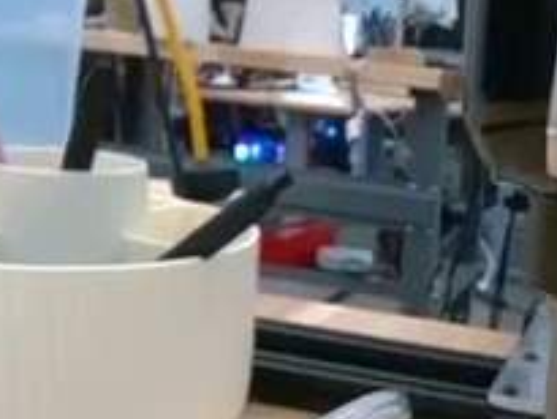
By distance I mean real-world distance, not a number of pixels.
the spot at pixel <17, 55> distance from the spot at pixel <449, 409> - 40.4 cm
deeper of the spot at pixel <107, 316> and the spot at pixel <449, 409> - the spot at pixel <449, 409>
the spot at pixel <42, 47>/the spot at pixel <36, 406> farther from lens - the spot at pixel <42, 47>
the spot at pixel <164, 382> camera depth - 34.8 cm
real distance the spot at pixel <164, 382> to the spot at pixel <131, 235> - 8.2 cm
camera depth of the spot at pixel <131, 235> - 40.7 cm
